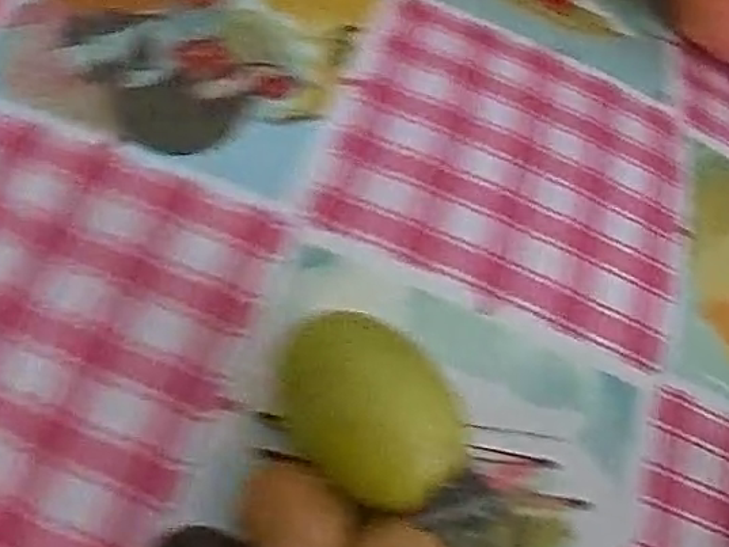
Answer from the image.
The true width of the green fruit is 50 mm.
